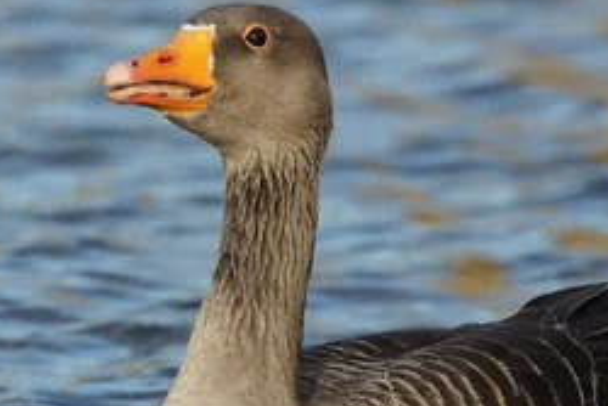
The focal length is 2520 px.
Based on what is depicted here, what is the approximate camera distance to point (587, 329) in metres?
11.5

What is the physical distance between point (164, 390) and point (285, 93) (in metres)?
3.26

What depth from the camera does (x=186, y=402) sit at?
33.1 ft

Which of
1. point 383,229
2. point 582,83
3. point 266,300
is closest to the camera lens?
point 266,300

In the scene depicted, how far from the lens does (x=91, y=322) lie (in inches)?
564

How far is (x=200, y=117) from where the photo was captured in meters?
10.4

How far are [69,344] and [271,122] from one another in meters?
3.85

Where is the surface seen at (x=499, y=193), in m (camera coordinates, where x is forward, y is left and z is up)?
(17.12, -1.33, 0.07)

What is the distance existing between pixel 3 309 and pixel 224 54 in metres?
4.46

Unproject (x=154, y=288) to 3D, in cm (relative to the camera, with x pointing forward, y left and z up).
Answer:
(1501, 89, -51)

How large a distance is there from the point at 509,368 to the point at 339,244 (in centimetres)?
528

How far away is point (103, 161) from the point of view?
702 inches

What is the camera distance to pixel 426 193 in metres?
17.1

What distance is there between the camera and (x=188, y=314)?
14459mm

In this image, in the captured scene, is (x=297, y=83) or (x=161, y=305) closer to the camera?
(x=297, y=83)

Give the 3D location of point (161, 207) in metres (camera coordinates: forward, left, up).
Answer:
(16.79, 0.95, -0.03)

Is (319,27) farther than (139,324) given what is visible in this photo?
Yes

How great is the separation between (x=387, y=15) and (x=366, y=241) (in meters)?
6.07

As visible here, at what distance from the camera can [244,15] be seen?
1049cm

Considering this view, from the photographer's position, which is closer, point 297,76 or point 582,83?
point 297,76

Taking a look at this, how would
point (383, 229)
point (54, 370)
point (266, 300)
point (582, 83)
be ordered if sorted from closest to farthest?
point (266, 300) → point (54, 370) → point (383, 229) → point (582, 83)

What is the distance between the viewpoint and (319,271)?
1539cm

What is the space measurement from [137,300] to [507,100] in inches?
216
